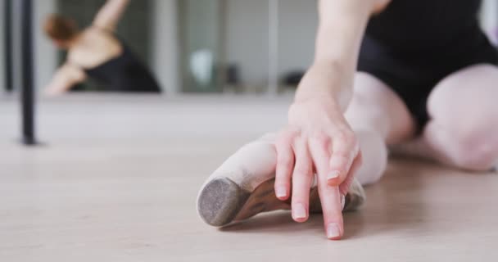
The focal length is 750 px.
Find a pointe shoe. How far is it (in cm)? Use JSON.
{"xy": [253, 188], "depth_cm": 88.0}
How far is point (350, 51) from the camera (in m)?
0.997
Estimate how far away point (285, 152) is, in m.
0.893
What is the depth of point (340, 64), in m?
0.984
